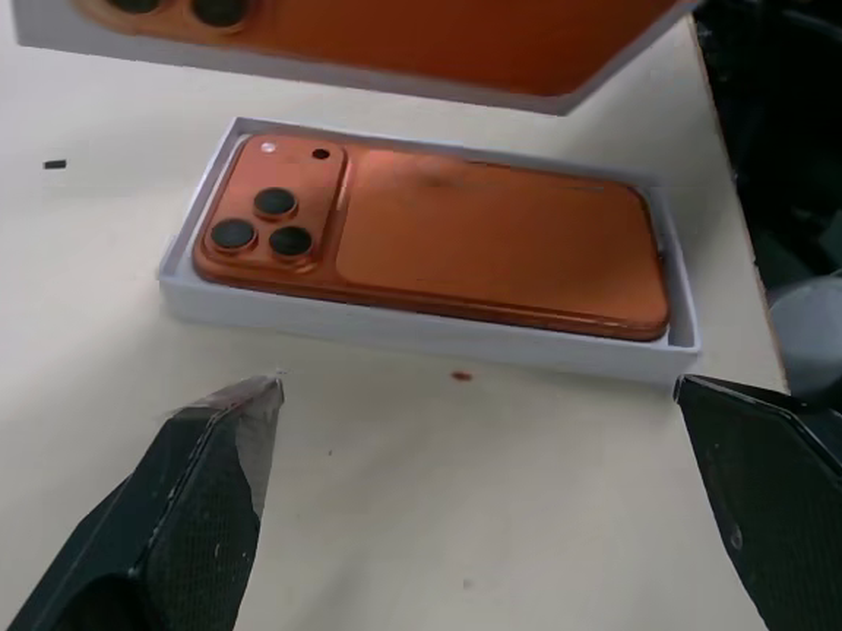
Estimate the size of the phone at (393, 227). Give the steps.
Physical span: about 16.3 cm
Endpoints: (211, 203), (659, 264)
Span in pixels = sqrt((659 - 211)^2 + (264 - 203)^2) = 452 px
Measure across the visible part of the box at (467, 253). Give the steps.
Physical span: about 18.6 cm
Endpoints: (187, 214), (688, 284)
Span in pixels = sqrt((688 - 187)^2 + (284 - 214)^2) = 506 px
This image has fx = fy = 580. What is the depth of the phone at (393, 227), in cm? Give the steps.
Distance from the camera = focal length * physical span / span in pixels = 580 * 16.3 / 452 = 20.9 cm
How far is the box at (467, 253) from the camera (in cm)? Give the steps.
Distance from the camera = focal length * physical span / span in pixels = 580 * 18.6 / 506 = 21.3 cm
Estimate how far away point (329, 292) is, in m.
0.193
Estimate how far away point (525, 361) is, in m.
0.204
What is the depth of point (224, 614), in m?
0.074
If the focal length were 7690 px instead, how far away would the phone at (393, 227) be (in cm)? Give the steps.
Distance from the camera = focal length * physical span / span in pixels = 7690 * 16.3 / 452 = 277.3 cm
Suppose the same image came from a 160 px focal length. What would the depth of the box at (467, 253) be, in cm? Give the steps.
Distance from the camera = focal length * physical span / span in pixels = 160 * 18.6 / 506 = 5.9 cm
